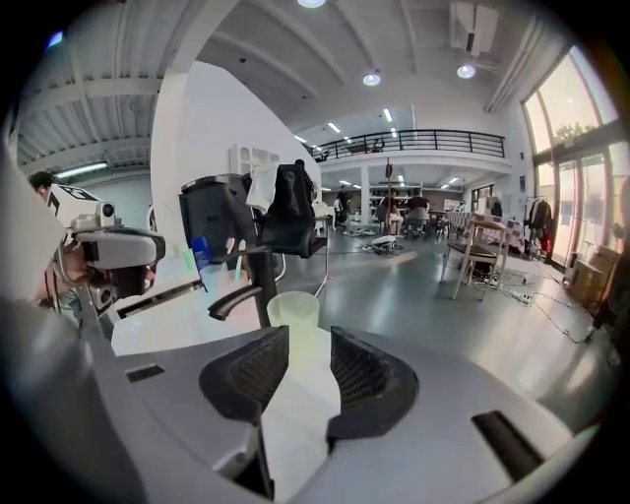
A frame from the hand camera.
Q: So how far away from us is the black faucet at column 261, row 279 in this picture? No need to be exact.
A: 9 in.
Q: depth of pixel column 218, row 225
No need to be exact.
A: 42 in.
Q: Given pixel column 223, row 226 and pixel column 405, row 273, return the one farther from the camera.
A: Pixel column 405, row 273.
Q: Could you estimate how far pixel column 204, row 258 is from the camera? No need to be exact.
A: 16 in.
